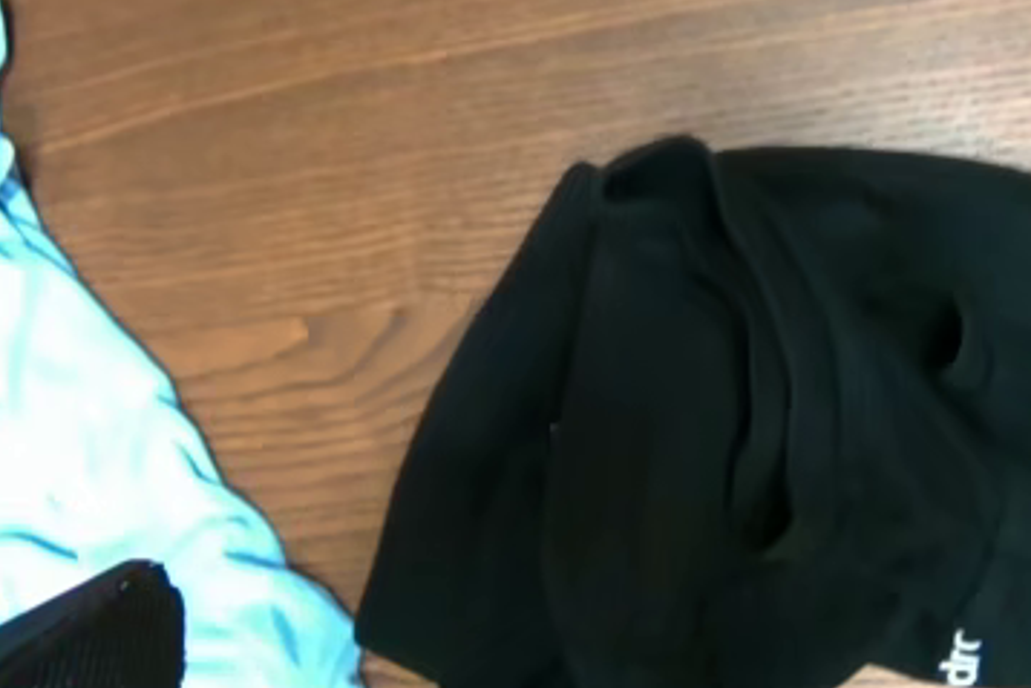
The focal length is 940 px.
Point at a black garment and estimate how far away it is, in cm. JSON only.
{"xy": [871, 401], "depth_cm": 30.1}
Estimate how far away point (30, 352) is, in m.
0.36
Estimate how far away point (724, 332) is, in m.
0.31
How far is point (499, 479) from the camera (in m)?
0.33
